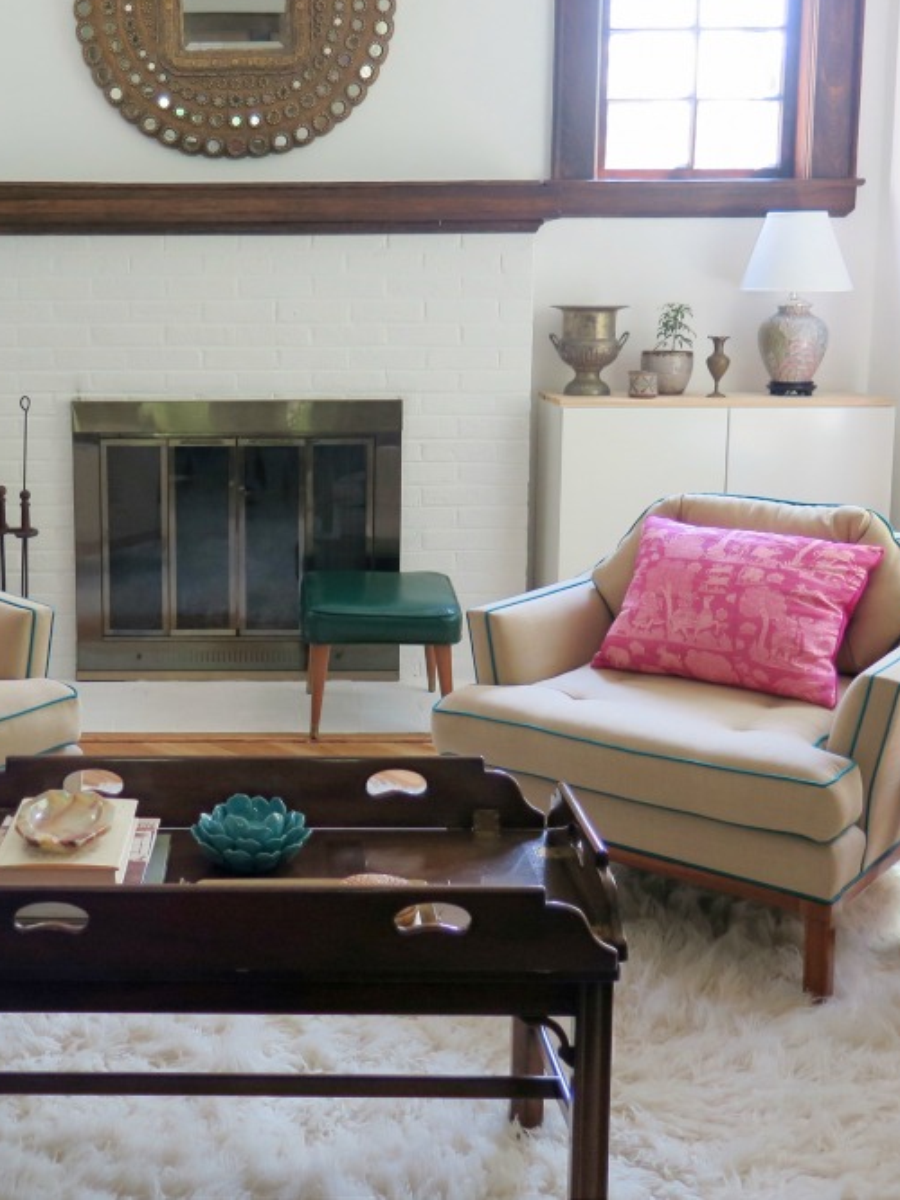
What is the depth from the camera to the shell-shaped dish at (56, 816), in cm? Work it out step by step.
Edge pixels: (14, 820), (110, 820)
Physical size parallel to the image plane ≈ 14.0 cm
Apparent size = 110 - 14 = 96 px
Focal length ≈ 1510 px
Distance = focal length * physical size / apparent size = 1510 * 14.0 / 96 = 220.2 cm
